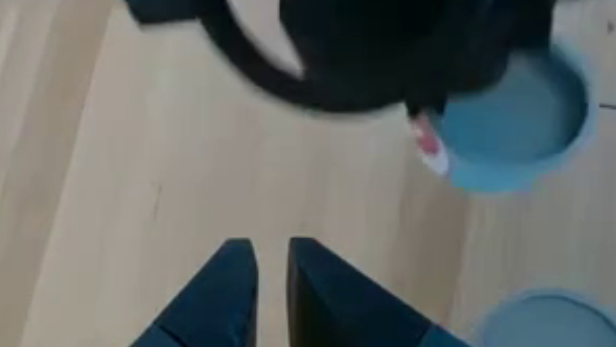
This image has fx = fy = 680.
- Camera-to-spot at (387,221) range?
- 0.441 meters
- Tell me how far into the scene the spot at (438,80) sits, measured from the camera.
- 0.152 meters
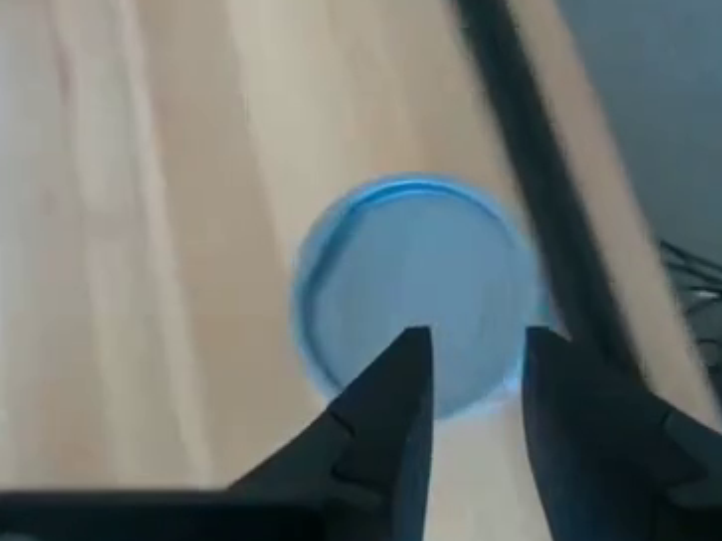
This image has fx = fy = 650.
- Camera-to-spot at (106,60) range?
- 0.327 meters
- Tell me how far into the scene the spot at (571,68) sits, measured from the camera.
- 0.230 meters
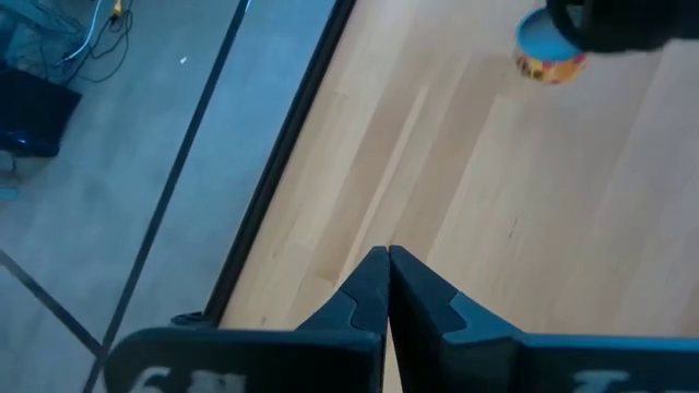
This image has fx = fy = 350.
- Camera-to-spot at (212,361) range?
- 0.035 meters
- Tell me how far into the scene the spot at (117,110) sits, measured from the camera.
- 2.112 meters
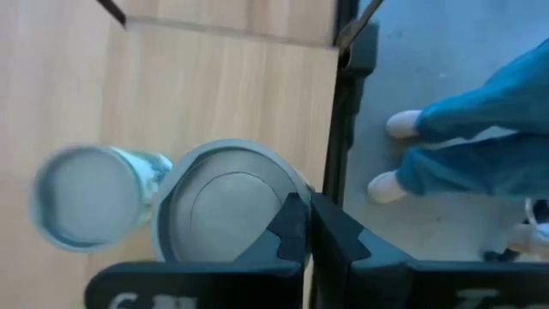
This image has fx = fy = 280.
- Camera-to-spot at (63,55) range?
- 0.289 meters
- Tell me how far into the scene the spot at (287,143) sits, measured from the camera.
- 0.255 meters
